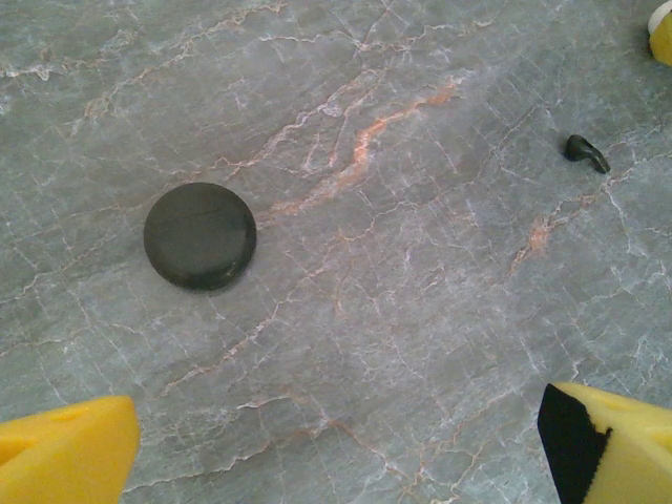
Using the camera axes x forward, y right, z up, what are the x, y, z coordinates of the black earbud in cm?

24.2, 15.1, 5.9

